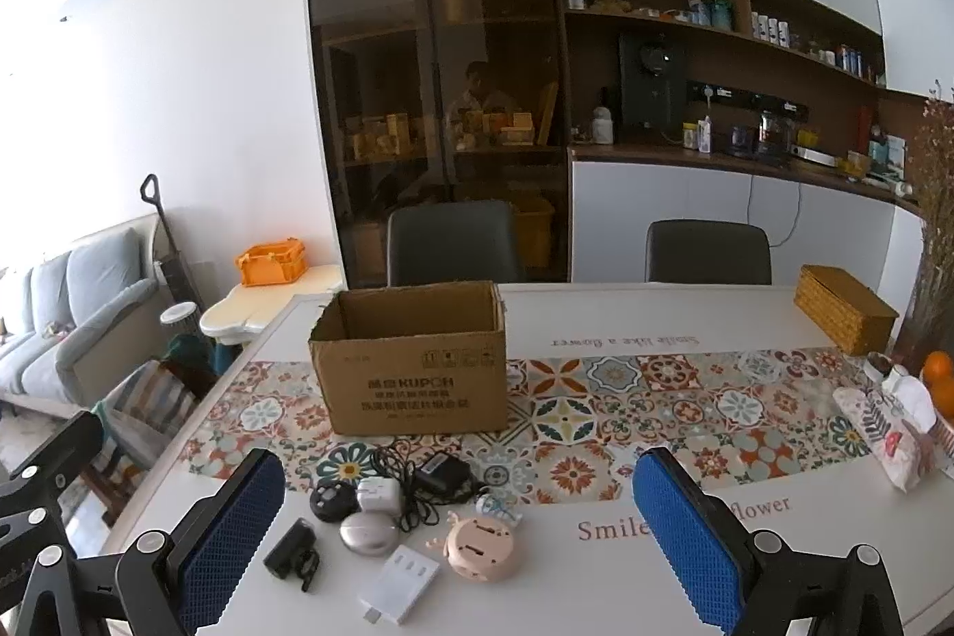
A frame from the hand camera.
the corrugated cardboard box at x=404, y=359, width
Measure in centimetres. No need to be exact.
23
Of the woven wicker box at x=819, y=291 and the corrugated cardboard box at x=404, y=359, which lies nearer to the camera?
corrugated cardboard box
